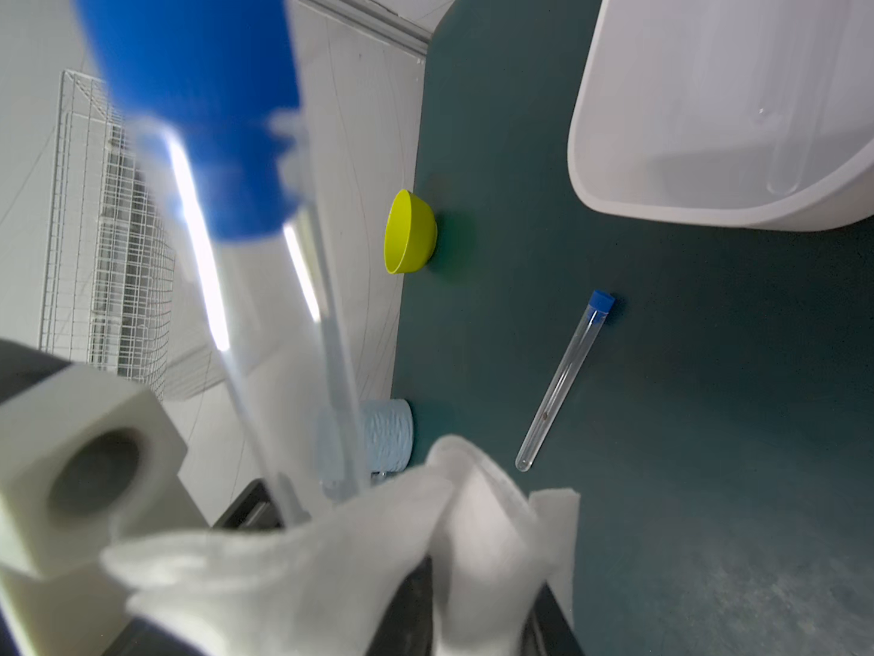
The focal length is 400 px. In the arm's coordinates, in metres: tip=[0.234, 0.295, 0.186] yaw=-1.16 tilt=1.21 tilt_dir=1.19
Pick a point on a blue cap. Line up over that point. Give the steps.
Blue cap: pixel (601, 300)
Going straight down, the gripper lands at: (820, 531)
Error right in the image ≈ -0.094 m
Error up in the image ≈ 0.129 m
Image right, in the arm's axes = (cos(yaw), sin(yaw)) = (cos(-1.16), sin(-1.16)) = (0.399, -0.917)
Image up, in the arm's axes = (-sin(yaw), cos(yaw)) = (0.917, 0.399)
Move = error right × image right + error up × image up = -0.094 × (0.399, -0.917) + 0.129 × (0.917, 0.399) = (0.081, 0.138) m
New position = tip + move = (0.234, 0.295) + (0.081, 0.138) = (0.315, 0.433) m
Distance to move = √(0.081² + 0.138²) = 0.160 m
Lined up already (within 0.02 m)? 0.160 ≥ 0.02, so no
